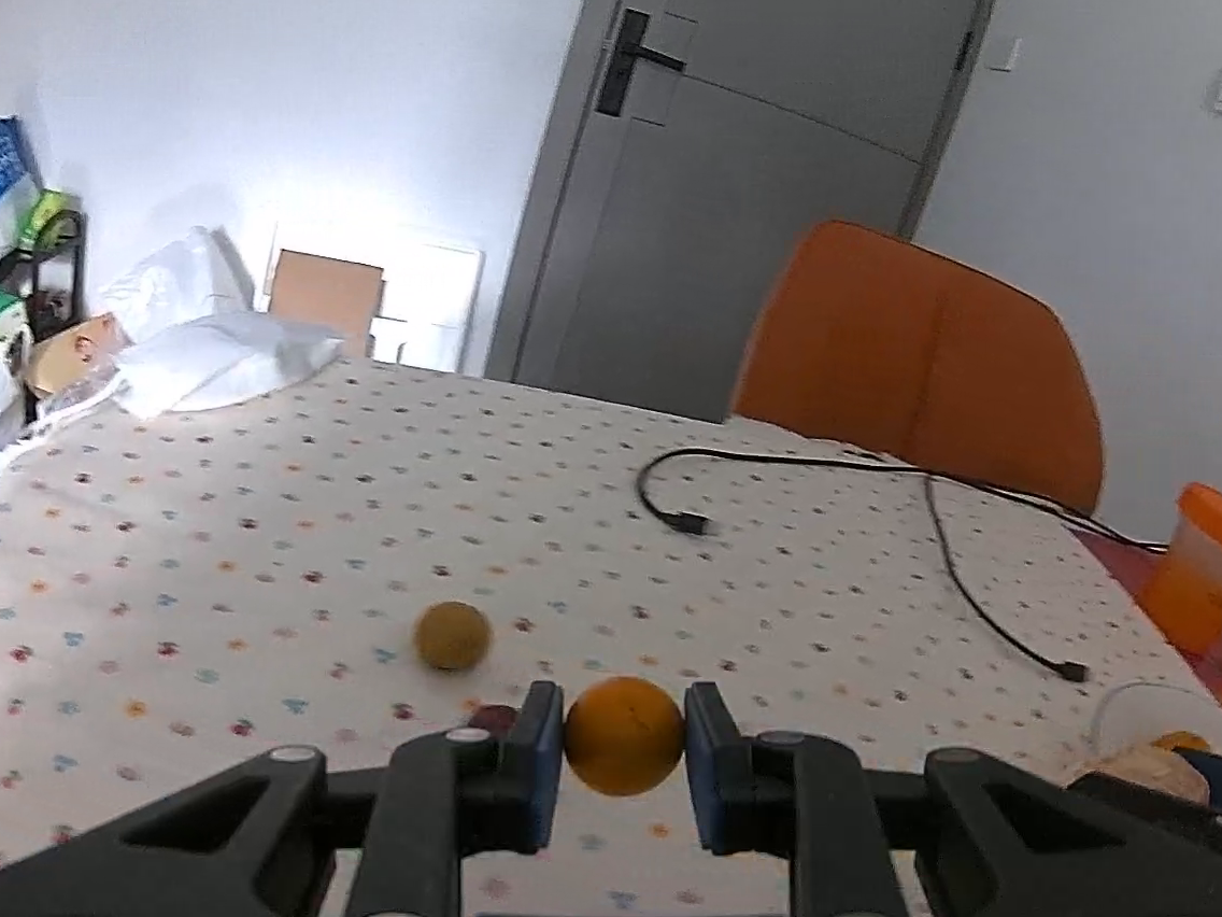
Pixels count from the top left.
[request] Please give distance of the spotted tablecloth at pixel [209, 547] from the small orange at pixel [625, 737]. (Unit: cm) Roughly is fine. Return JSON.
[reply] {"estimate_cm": 25}
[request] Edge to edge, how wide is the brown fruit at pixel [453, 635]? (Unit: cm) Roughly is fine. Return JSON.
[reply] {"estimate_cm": 3}
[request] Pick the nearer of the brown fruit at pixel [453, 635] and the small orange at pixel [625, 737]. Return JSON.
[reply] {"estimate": "small orange"}
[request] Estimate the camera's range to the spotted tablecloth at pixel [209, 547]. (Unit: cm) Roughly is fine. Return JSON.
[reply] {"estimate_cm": 31}
